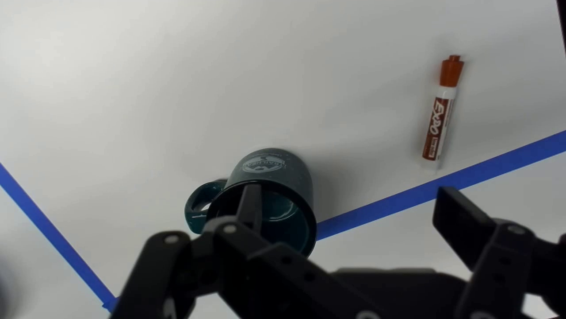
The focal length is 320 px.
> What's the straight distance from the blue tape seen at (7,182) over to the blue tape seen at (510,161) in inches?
23.5 inches
